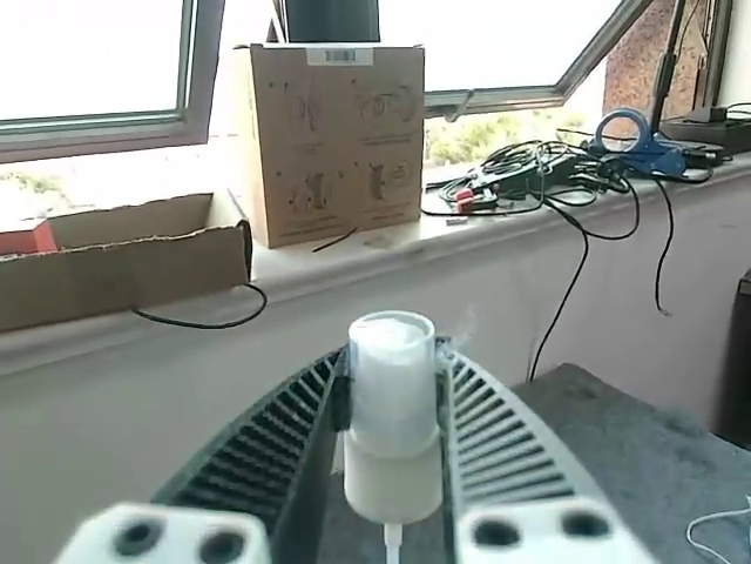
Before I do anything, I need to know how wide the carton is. The carton is roughly 19.1 cm across.
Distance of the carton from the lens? The distance between the lens and the carton is 51.4 cm.
